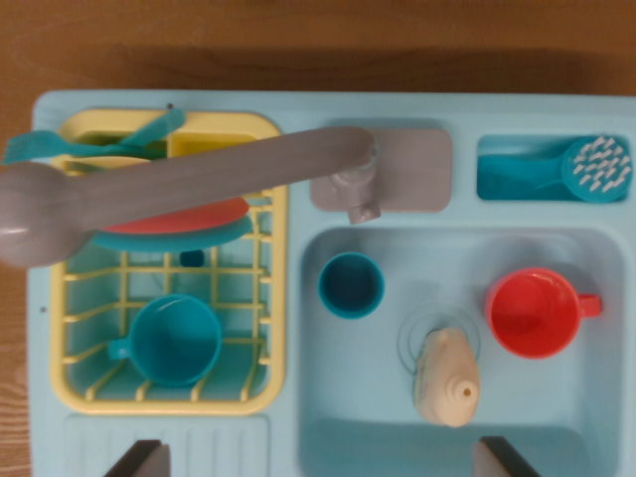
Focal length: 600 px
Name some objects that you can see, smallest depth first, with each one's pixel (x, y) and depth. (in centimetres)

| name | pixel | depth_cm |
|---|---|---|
| gray toy faucet | [47, 215] | 17.9 |
| teal toy plate | [222, 235] | 33.1 |
| red toy plate | [223, 213] | 34.0 |
| beige toy bottle | [446, 387] | 35.1 |
| teal toy brush | [595, 169] | 36.5 |
| yellow dish rack | [95, 294] | 40.4 |
| small teal cup | [351, 285] | 42.7 |
| small teal cup | [174, 340] | 43.0 |
| red toy cup | [534, 313] | 43.1 |
| light blue toy sink | [343, 407] | 44.0 |

